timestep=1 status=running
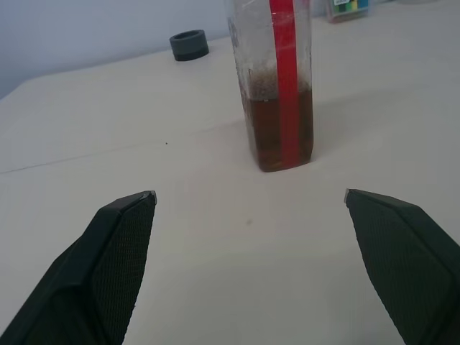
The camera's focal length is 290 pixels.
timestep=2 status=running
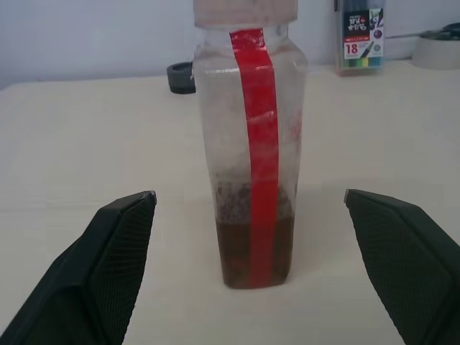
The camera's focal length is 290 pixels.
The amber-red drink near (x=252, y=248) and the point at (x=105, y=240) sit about 10.4 cm from each other.
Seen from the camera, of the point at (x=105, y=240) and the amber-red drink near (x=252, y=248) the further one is the amber-red drink near (x=252, y=248).
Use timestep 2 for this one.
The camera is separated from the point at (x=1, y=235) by 22.2 cm.
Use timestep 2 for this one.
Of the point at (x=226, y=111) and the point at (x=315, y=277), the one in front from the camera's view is the point at (x=226, y=111).
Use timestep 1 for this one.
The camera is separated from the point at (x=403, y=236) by 7.0 cm.
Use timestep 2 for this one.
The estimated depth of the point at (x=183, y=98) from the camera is 42.3 cm.
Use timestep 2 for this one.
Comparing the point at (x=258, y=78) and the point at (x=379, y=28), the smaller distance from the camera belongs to the point at (x=258, y=78).
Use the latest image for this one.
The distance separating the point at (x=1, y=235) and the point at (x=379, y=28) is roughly 53.4 cm.
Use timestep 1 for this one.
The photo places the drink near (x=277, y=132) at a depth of 19.7 cm.
